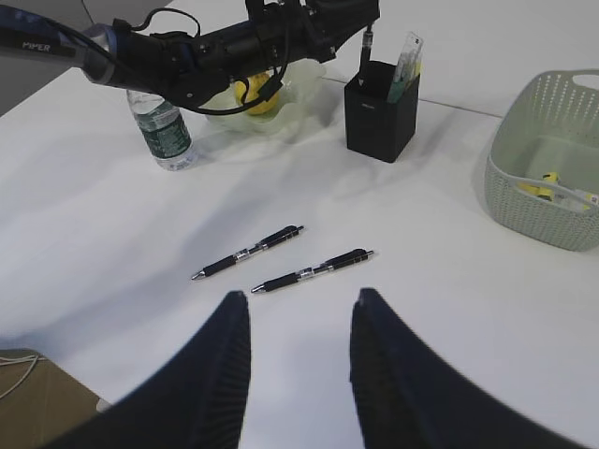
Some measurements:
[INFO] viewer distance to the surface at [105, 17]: 1.15m
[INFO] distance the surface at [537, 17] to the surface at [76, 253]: 0.84m
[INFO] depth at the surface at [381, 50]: 0.82m
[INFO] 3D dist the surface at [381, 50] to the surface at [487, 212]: 0.40m
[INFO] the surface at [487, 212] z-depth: 0.55m
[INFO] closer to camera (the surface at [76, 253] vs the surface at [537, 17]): the surface at [76, 253]
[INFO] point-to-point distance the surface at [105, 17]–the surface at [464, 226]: 1.03m
